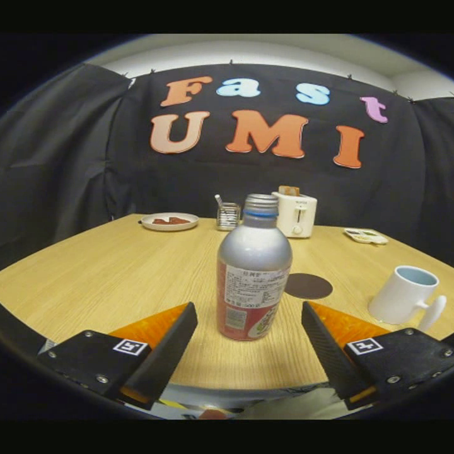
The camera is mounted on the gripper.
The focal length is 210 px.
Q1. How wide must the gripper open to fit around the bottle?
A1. 2.3 inches

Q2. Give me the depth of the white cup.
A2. 7.1 inches

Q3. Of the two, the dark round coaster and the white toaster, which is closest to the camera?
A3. the dark round coaster

